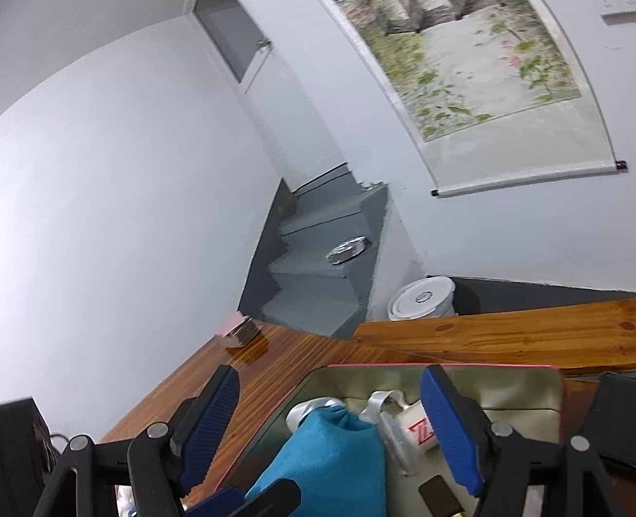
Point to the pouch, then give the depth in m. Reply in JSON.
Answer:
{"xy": [335, 474], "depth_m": 0.162}

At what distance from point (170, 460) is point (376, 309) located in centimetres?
136.8

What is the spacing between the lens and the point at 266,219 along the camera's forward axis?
81.84 inches

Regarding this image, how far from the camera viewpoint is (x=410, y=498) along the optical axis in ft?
0.52

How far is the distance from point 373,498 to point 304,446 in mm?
64

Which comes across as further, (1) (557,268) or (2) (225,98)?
(2) (225,98)

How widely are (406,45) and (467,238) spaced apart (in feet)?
2.67

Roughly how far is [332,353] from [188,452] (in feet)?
1.20

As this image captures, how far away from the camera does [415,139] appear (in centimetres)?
107.5

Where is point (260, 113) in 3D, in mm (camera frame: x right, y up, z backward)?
(-412, 1043, -1943)

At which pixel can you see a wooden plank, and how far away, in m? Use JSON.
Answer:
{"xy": [505, 338], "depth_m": 0.620}

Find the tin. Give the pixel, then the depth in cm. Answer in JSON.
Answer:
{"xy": [505, 388], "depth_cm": 17.3}

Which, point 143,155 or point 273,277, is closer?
point 143,155

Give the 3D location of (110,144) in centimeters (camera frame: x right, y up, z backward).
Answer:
(-134.6, 78.2, -150.2)

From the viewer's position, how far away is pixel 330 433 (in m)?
0.19

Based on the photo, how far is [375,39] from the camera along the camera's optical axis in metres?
0.90

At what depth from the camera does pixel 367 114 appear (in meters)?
1.20

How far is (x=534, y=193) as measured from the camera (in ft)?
2.63

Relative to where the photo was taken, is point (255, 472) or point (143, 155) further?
point (143, 155)

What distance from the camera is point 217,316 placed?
1.86m
